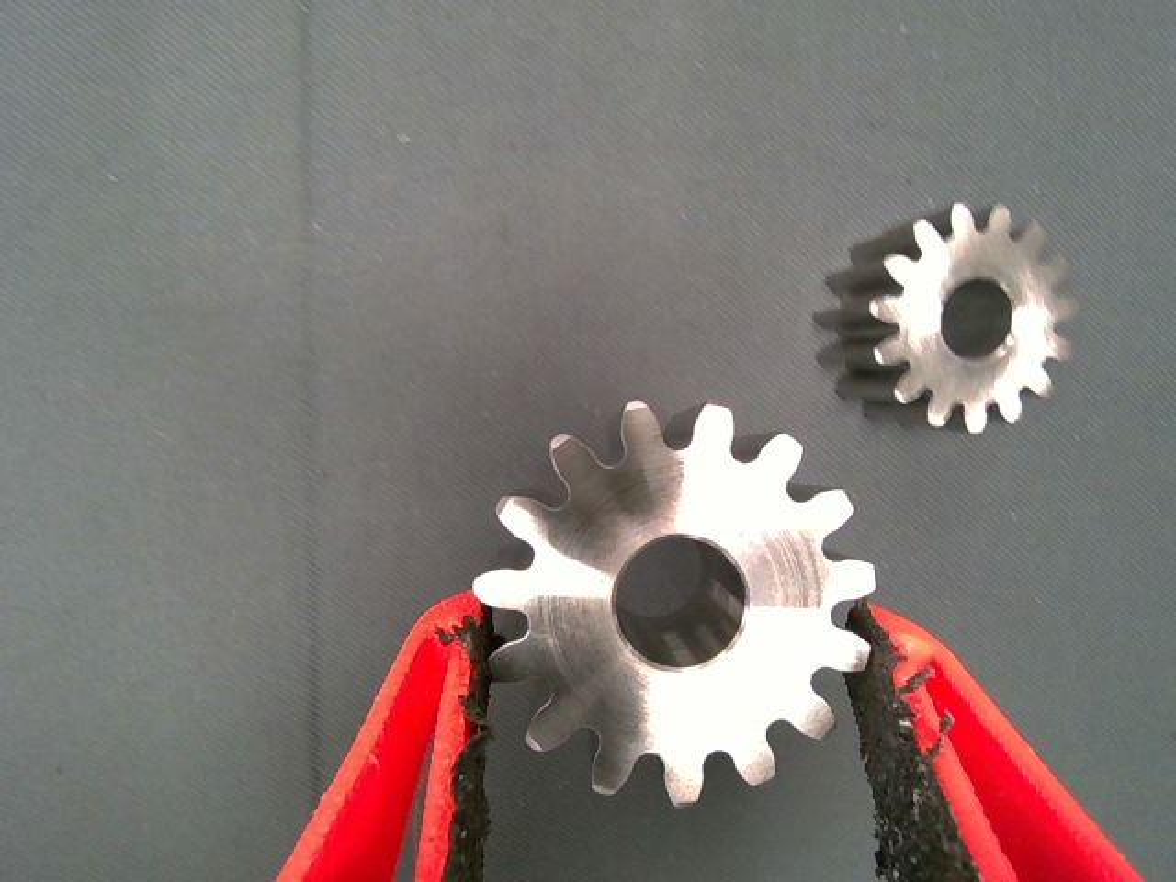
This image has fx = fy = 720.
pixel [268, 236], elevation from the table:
0.0 cm.
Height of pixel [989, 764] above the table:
9.2 cm.
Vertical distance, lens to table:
15.2 cm.
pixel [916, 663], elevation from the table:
8.1 cm.
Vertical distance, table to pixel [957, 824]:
9.6 cm.
